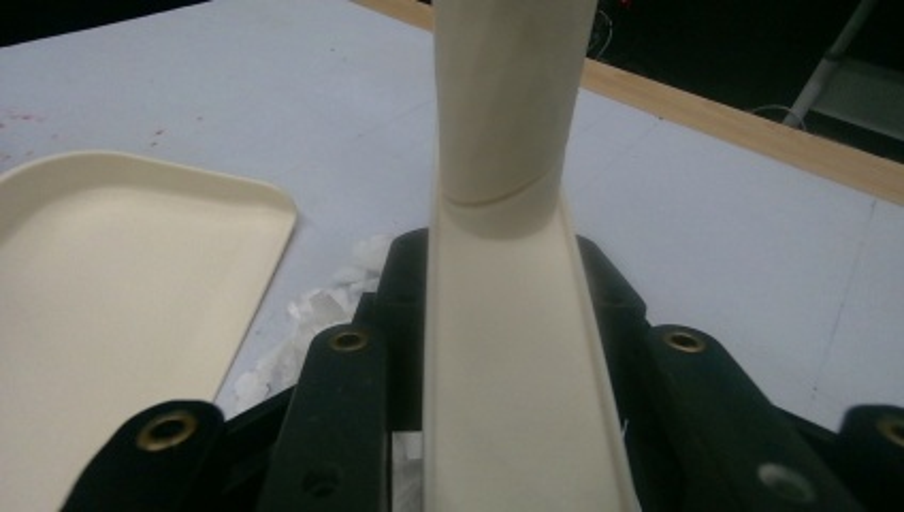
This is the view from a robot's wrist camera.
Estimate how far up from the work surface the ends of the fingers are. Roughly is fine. 59 mm
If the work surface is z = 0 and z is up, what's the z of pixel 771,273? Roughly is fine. 0 mm
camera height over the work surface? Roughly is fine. 143 mm
